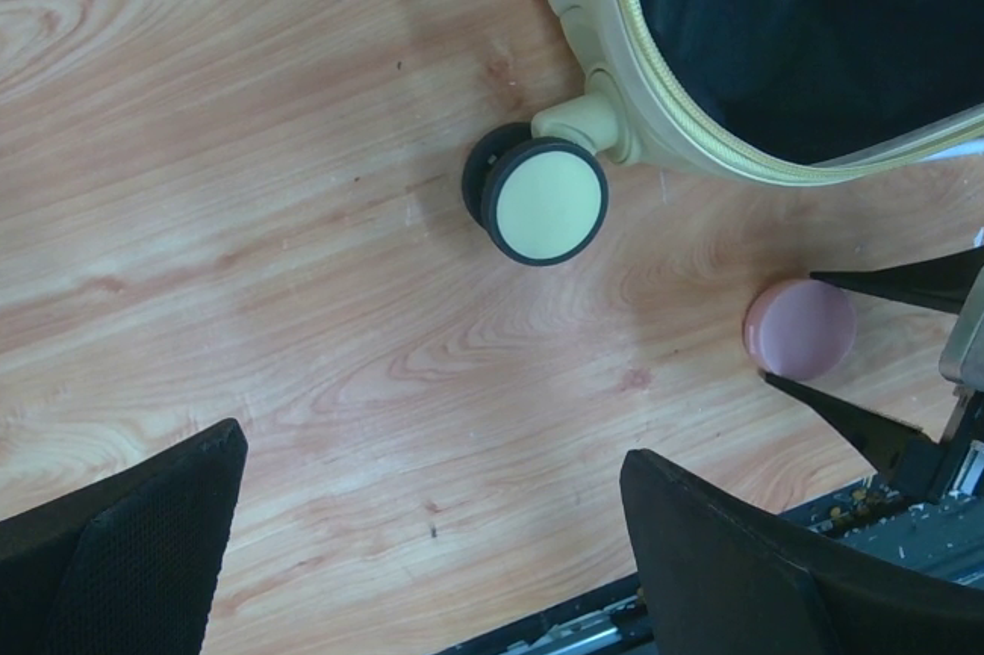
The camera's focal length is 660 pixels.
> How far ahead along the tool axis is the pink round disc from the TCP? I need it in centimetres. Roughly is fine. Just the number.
16
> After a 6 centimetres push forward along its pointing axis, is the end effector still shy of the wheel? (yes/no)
Yes
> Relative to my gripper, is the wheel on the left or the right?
right
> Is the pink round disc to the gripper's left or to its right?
right
